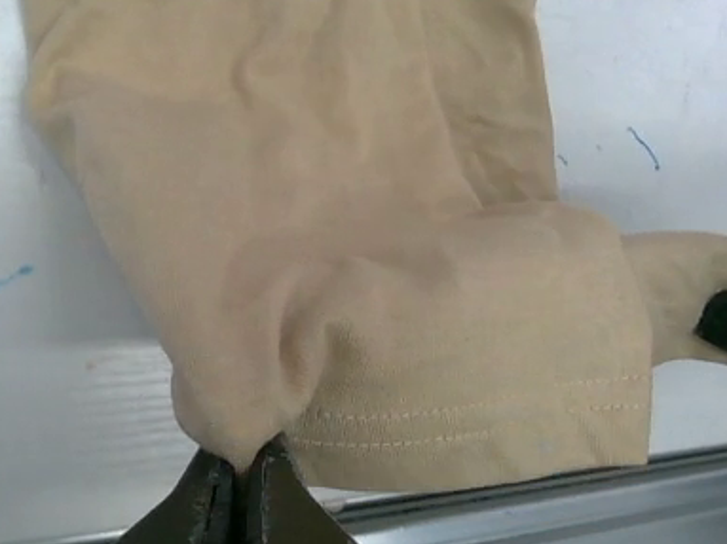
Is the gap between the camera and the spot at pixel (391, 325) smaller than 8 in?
yes
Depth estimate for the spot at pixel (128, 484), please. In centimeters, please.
22.9 cm
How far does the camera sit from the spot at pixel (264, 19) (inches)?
9.3 in
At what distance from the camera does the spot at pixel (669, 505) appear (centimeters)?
34.0 cm
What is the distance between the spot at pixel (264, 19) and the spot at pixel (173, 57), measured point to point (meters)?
0.033 m
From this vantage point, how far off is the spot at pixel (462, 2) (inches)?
10.5 in
